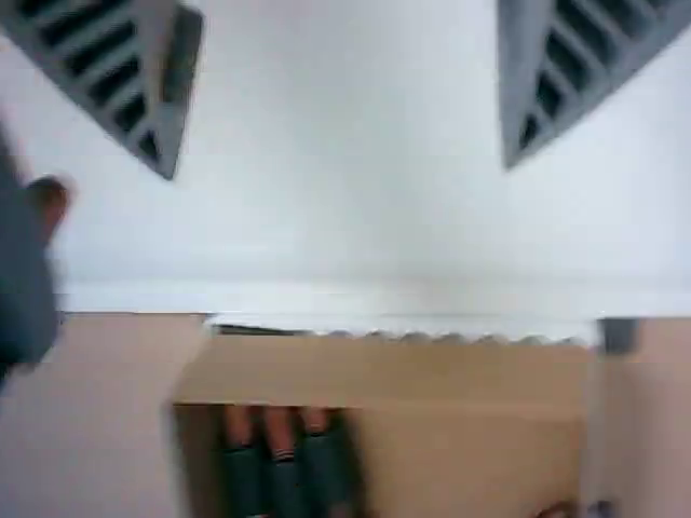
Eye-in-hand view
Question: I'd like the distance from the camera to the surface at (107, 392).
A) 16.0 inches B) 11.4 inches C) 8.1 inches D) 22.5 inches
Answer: B

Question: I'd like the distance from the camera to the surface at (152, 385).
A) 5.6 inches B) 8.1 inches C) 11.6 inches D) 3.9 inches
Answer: C

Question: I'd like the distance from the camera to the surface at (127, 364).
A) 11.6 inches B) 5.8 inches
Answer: A

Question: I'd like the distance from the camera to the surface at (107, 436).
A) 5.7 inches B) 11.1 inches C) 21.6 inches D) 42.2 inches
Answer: B

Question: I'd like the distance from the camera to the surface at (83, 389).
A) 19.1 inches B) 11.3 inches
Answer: B

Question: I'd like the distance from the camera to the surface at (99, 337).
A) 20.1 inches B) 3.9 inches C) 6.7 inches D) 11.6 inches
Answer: D

